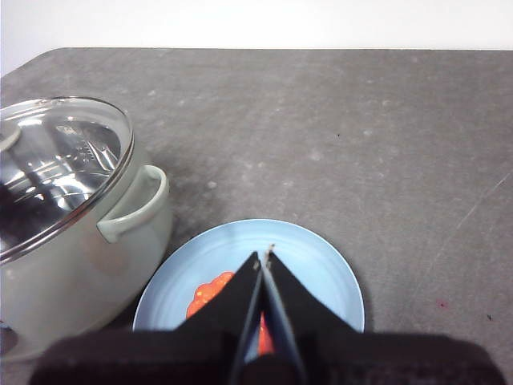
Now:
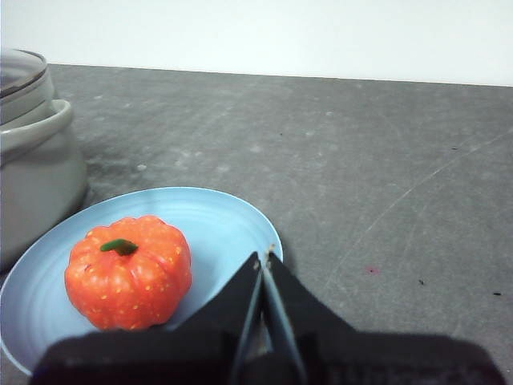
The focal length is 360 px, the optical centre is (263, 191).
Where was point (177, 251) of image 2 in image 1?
hidden
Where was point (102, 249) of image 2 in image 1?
hidden
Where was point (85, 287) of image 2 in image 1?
hidden
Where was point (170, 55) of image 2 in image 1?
[212, 33]
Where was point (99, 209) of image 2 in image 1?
[190, 246]
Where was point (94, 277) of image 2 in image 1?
hidden
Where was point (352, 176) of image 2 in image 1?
[416, 190]
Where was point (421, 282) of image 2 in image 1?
[489, 317]
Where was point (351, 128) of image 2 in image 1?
[410, 123]
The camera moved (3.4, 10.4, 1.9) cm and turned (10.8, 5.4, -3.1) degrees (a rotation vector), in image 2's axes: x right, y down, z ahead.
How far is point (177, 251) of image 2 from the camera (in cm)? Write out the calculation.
Match in image 1: hidden, so can't triangulate
Depth by eye ≈ 24.1 cm
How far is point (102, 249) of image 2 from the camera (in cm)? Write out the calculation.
Match in image 1: hidden, so can't triangulate
Depth by eye ≈ 22.9 cm
